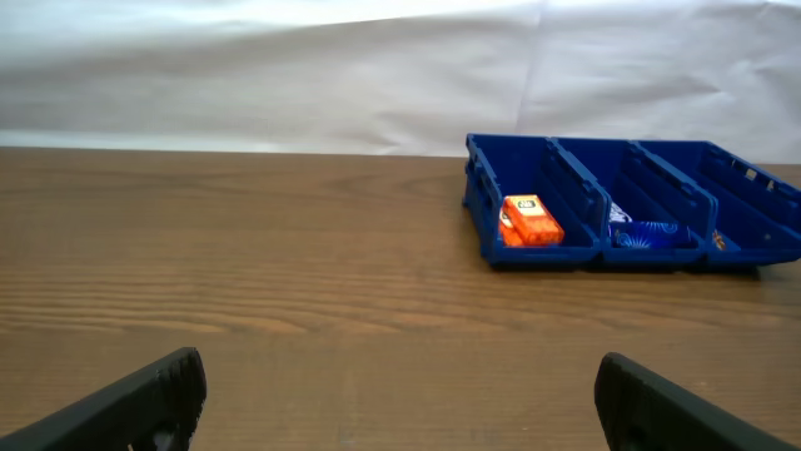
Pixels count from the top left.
Operator: Quick question, how long is the orange candy? Tell me briefly.
Robot: around 6.0 centimetres
Operator: Tell me the distance between the orange candy at (530, 219) and the tray at (482, 188). Tell me briefly.
Robot: I'd say 5.7 centimetres.
